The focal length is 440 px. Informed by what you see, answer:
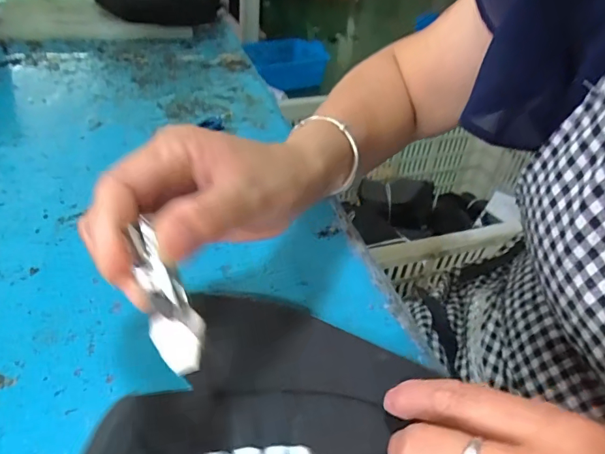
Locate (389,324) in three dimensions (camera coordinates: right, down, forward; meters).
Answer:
(0.054, 0.061, 0.274)

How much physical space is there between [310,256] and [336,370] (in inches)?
3.92

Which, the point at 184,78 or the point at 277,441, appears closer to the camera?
the point at 277,441

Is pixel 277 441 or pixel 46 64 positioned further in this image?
pixel 46 64

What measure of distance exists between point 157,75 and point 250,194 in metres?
0.440

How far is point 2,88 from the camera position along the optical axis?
507mm

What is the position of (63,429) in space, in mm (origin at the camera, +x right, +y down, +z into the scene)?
(-114, 96, 209)

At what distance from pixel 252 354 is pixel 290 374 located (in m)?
0.023

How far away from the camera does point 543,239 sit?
247mm

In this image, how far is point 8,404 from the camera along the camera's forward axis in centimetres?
21.7

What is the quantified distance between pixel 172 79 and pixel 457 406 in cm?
51.7

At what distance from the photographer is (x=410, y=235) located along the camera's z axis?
978 millimetres

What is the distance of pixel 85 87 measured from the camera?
1.699ft

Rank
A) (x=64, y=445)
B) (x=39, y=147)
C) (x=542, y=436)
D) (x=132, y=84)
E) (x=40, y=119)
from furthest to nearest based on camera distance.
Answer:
1. (x=132, y=84)
2. (x=40, y=119)
3. (x=39, y=147)
4. (x=64, y=445)
5. (x=542, y=436)

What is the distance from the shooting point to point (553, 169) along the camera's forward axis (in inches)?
9.66

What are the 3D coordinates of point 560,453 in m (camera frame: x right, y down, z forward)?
(0.081, 0.071, 0.138)

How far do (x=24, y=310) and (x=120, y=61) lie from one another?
1.481 ft

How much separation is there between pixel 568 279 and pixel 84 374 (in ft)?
0.846

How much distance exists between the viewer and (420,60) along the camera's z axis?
0.337m

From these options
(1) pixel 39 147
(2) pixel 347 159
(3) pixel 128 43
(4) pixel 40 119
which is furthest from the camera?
(3) pixel 128 43

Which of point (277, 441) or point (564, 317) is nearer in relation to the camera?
point (277, 441)

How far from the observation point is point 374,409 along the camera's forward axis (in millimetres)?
218

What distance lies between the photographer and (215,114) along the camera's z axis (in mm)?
484
